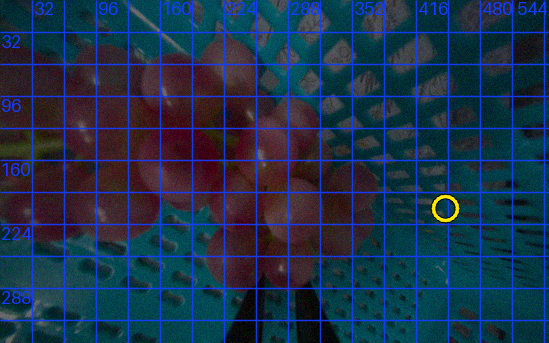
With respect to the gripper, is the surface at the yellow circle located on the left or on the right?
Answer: right
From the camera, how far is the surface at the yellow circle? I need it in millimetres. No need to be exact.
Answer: 88
